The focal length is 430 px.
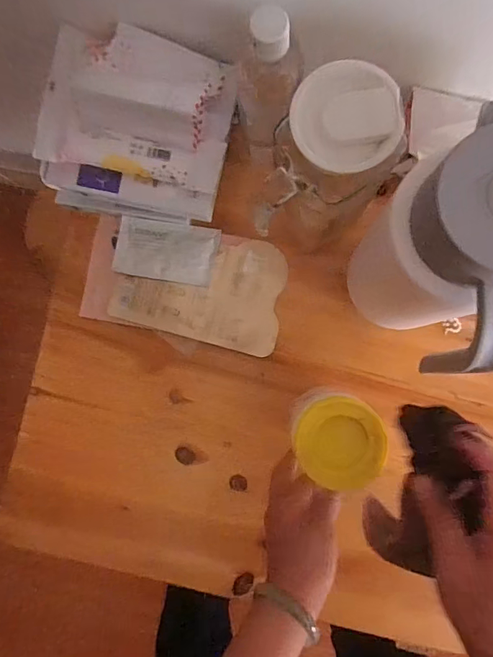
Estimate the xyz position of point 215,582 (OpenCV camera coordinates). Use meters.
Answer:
(-0.035, 0.285, 0.486)

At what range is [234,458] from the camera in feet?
1.662

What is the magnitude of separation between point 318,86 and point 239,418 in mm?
350

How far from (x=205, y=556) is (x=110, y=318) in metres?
0.295

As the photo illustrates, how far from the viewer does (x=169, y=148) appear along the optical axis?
0.431m

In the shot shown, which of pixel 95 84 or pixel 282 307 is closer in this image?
pixel 95 84

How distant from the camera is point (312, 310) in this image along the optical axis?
1.641 feet

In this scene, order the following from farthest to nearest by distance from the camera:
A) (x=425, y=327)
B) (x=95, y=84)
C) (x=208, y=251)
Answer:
(x=208, y=251) > (x=425, y=327) > (x=95, y=84)

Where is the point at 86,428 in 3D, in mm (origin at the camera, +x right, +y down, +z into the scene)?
(-193, 121, 522)

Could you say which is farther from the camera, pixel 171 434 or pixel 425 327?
pixel 171 434

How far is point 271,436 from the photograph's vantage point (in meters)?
0.507

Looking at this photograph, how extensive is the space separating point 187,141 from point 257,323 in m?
0.210

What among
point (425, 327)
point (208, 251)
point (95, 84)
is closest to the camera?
point (95, 84)

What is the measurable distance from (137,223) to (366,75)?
304 mm

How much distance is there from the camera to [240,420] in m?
0.511

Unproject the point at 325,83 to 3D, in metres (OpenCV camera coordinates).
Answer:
(0.056, -0.172, 0.304)

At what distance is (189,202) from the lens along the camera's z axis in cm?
45.5

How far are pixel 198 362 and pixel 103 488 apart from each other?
0.184m

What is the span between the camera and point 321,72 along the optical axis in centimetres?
30.4

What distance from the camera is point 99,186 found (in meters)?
0.452

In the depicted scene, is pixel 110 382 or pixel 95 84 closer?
pixel 95 84

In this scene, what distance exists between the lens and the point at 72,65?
452mm

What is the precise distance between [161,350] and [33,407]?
0.169 meters
